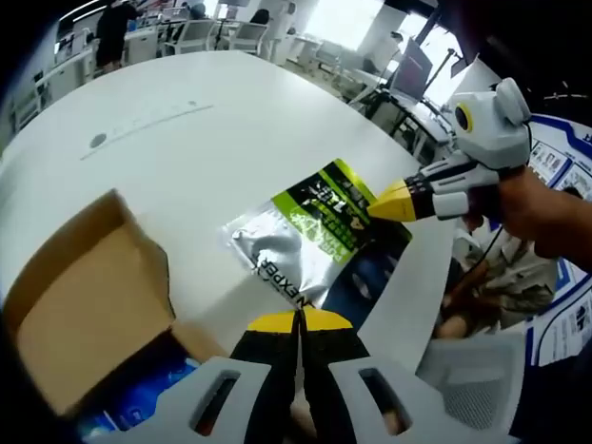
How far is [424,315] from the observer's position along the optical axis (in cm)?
23.2

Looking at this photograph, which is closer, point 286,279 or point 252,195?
point 286,279

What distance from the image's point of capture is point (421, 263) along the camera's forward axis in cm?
28.6

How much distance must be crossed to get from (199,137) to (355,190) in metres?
0.255

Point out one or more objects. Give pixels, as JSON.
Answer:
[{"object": "blue pack", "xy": [131, 412]}, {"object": "open shoe box", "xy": [78, 299]}]

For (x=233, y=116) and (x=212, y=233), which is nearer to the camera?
(x=212, y=233)

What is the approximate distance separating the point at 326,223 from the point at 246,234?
0.066m

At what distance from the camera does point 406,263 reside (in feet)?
0.903

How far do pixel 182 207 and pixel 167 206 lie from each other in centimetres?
2.0

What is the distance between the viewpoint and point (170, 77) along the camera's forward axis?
1.256 feet

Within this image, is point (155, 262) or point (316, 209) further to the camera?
point (316, 209)

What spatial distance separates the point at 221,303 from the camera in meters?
0.170

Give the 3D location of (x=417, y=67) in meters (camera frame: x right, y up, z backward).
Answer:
(0.475, 0.608, -0.505)

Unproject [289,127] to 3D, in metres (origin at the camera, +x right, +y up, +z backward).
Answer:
(-0.013, 0.188, -0.372)

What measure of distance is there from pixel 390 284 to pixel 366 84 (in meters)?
2.229

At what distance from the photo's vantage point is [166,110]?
0.963 feet

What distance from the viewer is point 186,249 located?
0.607 ft

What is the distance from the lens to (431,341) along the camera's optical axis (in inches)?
8.20
